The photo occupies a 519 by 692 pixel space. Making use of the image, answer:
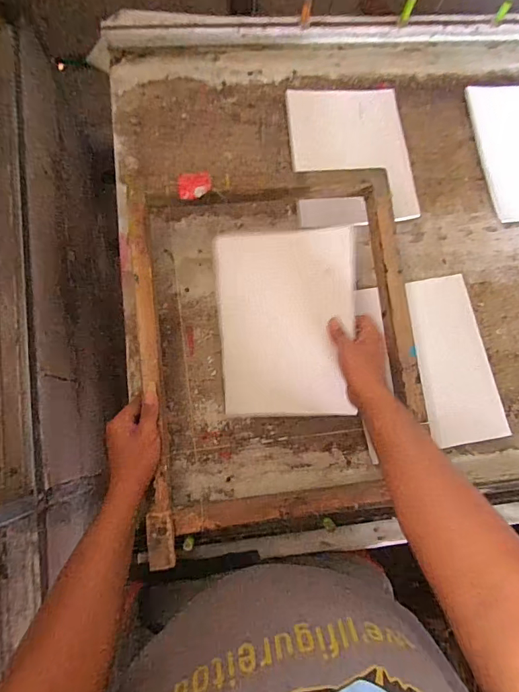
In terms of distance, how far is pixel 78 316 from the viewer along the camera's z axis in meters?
1.036

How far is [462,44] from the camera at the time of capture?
76.7 cm

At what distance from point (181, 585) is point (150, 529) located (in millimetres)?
77

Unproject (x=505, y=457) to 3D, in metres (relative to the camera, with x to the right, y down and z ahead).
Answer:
(0.383, 0.173, 0.638)

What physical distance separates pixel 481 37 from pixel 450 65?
0.077m

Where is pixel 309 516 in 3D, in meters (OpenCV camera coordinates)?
(0.068, 0.231, 0.554)

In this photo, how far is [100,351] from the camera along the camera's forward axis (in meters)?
1.074

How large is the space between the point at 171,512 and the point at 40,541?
38.7 centimetres

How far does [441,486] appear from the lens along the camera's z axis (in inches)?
16.60

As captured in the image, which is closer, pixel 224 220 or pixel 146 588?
pixel 146 588

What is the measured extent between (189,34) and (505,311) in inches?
28.31

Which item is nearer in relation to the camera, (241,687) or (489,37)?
(241,687)

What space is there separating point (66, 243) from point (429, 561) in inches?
41.99

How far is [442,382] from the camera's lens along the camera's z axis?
0.653 m

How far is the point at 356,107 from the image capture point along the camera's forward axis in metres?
0.716

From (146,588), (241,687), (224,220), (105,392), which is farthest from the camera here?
(105,392)

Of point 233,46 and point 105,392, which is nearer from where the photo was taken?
point 233,46

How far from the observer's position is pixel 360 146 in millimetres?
715

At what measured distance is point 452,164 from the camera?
0.731 metres

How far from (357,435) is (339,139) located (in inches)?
19.81

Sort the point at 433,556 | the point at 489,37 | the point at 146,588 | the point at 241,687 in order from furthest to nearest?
1. the point at 489,37
2. the point at 146,588
3. the point at 433,556
4. the point at 241,687

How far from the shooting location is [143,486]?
1.702 feet

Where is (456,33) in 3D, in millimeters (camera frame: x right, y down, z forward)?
(357, -569, 744)
